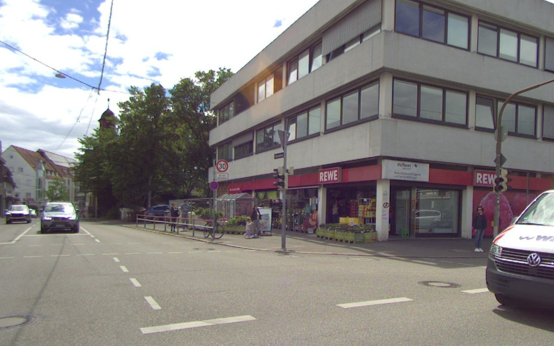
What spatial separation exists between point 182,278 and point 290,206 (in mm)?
17037

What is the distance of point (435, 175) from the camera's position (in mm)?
19450

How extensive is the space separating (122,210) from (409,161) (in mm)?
35628

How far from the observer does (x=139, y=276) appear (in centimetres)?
842

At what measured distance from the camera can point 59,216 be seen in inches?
890

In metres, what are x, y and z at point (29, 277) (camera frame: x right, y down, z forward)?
(-4.85, 1.97, 8.16)

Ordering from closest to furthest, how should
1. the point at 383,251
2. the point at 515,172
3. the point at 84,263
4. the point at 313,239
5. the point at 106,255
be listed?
the point at 84,263 → the point at 106,255 → the point at 383,251 → the point at 313,239 → the point at 515,172

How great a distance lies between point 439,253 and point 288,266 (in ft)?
21.1

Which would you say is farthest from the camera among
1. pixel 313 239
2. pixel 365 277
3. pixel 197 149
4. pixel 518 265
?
pixel 197 149

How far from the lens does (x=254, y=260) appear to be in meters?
11.6

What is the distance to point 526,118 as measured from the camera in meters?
23.5

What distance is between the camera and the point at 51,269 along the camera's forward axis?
30.1 feet

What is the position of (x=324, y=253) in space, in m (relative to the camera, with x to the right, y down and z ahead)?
(1.57, 2.53, 13.50)

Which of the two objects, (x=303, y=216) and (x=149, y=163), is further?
(x=149, y=163)

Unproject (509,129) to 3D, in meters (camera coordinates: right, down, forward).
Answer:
(12.38, -2.23, 22.26)

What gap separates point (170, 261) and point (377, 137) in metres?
10.6

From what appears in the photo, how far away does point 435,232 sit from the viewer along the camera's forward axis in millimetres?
20145

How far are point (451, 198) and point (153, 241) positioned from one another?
14660 millimetres

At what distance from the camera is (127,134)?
4421 cm

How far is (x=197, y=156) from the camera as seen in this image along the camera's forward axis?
157ft

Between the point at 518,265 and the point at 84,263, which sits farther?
the point at 84,263

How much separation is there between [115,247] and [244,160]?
63.7 feet

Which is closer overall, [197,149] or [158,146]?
[158,146]
